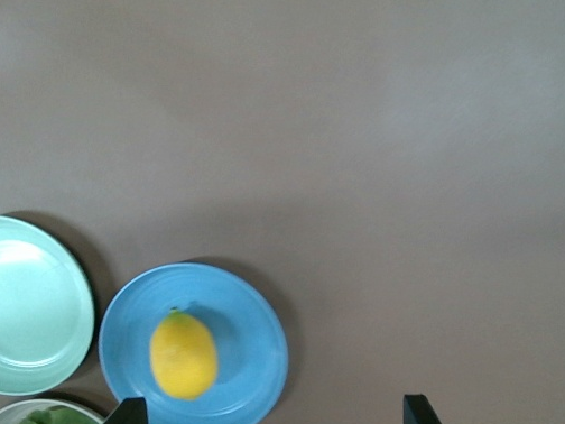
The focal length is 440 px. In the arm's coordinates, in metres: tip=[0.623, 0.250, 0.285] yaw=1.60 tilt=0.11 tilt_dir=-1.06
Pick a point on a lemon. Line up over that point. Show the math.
Lemon: at (183, 355)
Going straight down, the gripper lands at: (319, 256)
Offset right in the image ≈ -0.128 m
Offset up in the image ≈ -0.085 m
Image right, in the arm's axes = (cos(yaw), sin(yaw)) = (cos(1.60), sin(1.60)) = (-0.029, 1.000)
Image up, in the arm's axes = (-sin(yaw), cos(yaw)) = (-1.000, -0.029)
Move = offset right · image right + offset up · image up = -0.128 · (-0.029, 1.000) + (-0.085) · (-1.000, -0.029) = (0.089, -0.126) m
New position = tip + move = (0.623, 0.250) + (0.089, -0.126) = (0.712, 0.124) m
Length of the move = √(0.089² + (-0.126)²) = 0.154 m
Lined up before moving (within 0.02 m)? 0.154 ≥ 0.02, so no
